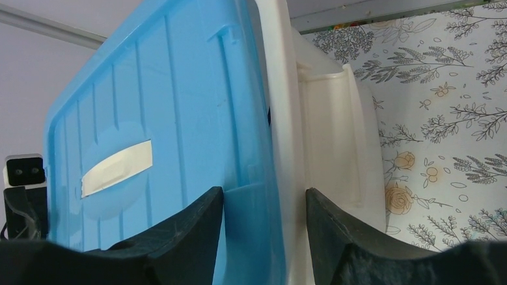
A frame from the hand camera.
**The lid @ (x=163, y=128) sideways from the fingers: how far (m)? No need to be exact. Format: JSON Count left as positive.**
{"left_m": 0.07}

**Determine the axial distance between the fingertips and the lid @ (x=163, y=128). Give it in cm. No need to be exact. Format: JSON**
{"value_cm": 6}

